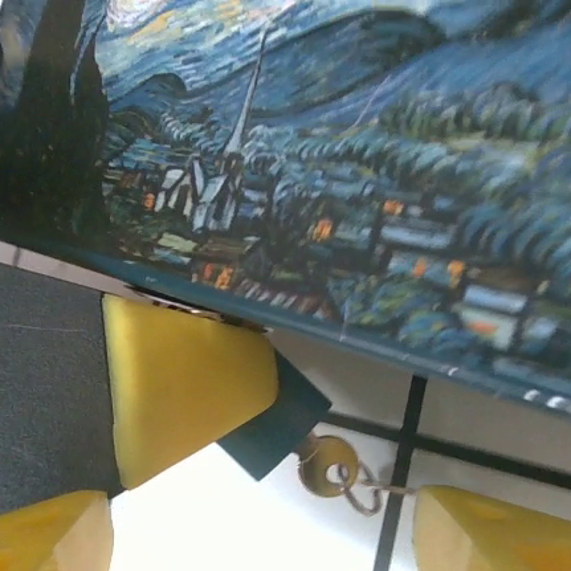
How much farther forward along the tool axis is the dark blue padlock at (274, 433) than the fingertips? 0.9in forward.
